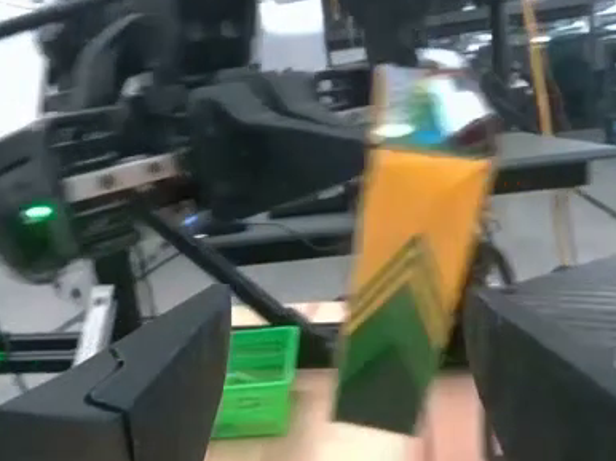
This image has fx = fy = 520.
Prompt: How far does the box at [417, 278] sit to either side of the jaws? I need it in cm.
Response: Right: 1.8 cm

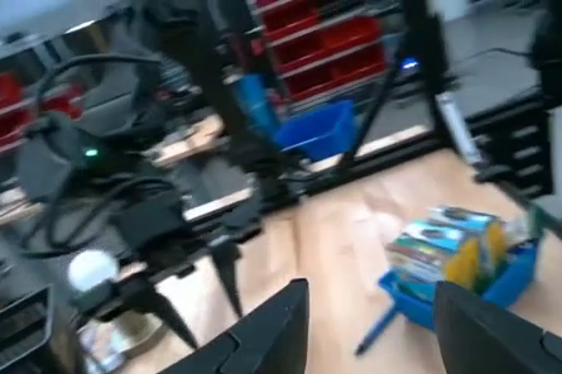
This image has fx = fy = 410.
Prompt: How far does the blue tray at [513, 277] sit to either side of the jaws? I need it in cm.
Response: Right: 16.5 cm

